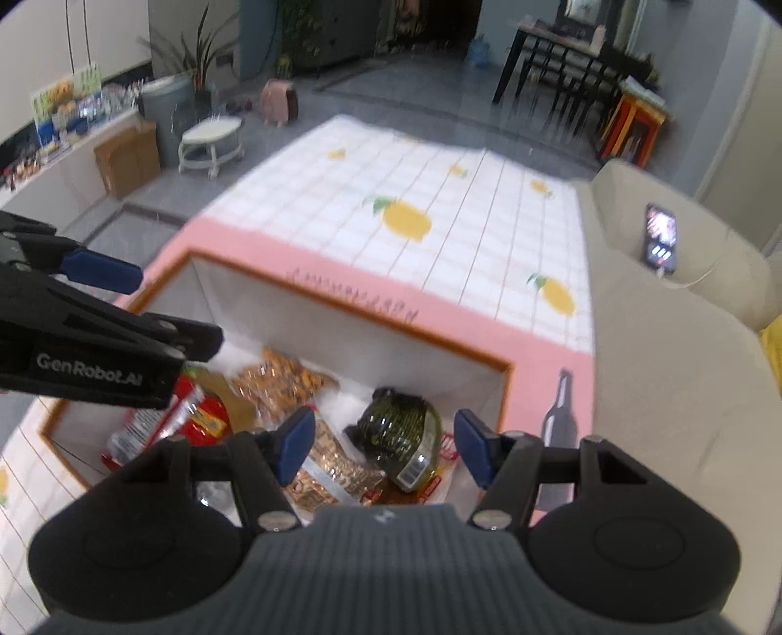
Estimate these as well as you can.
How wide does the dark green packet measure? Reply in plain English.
Around 77 millimeters across.

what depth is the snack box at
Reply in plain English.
That's 259 millimeters.

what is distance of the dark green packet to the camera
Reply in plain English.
Approximately 294 millimeters.

